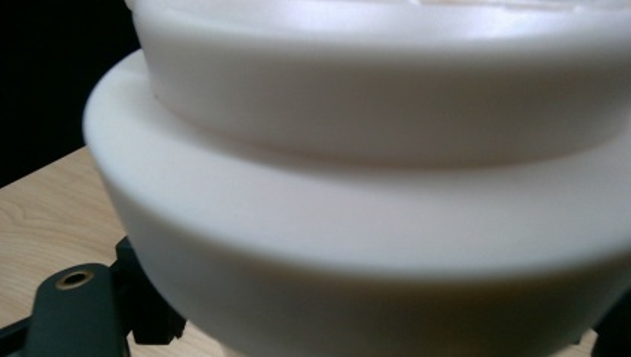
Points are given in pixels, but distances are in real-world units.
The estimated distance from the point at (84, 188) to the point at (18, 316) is 0.19 m.
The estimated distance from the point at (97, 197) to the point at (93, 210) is 0.03 m.
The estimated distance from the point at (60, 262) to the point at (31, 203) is 0.14 m.
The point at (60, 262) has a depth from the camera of 0.33 m.
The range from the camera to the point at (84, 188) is 0.44 m.
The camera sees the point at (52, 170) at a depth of 0.47 m.
